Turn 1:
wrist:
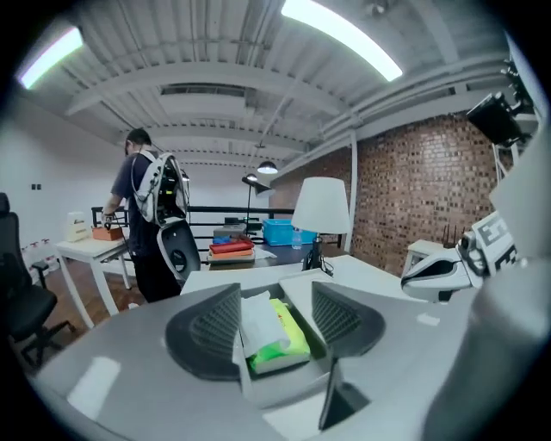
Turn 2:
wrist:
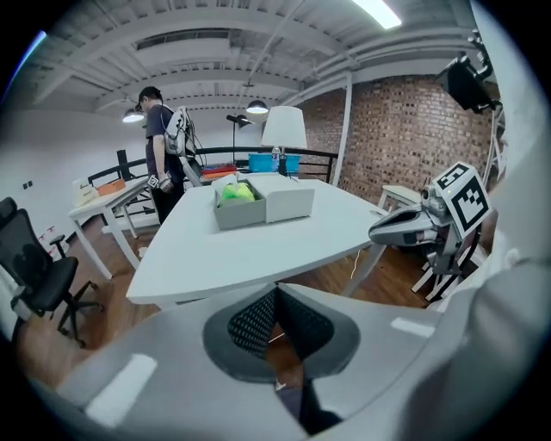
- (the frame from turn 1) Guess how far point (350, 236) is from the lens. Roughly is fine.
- Roughly 2.2 m.
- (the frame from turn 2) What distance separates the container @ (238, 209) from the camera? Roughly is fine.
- That's 0.3 m.
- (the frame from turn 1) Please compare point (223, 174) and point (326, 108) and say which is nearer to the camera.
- Point (326, 108).
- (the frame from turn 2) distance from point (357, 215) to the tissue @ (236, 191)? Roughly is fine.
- Straight line: 0.4 m.
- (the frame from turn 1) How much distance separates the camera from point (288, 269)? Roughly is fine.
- Looks like 0.5 m.
